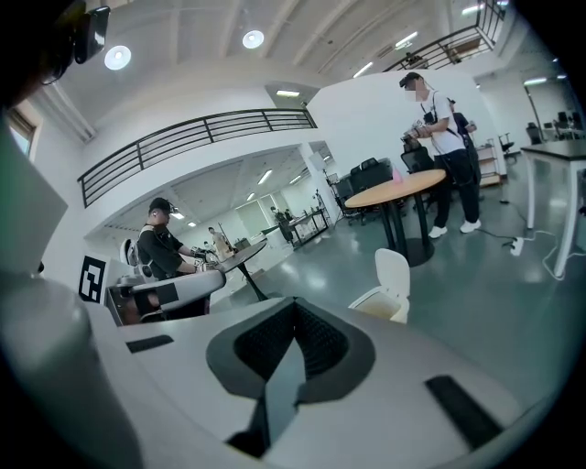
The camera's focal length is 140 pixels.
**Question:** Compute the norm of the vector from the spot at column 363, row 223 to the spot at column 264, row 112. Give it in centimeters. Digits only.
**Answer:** 369.9

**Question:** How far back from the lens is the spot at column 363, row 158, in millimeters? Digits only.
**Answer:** 2995

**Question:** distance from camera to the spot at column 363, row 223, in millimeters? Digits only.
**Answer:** 2637

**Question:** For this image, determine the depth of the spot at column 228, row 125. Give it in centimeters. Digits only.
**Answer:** 251.7

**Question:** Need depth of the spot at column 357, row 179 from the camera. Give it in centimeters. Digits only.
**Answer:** 275.7

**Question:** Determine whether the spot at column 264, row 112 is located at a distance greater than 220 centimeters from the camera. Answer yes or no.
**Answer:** yes

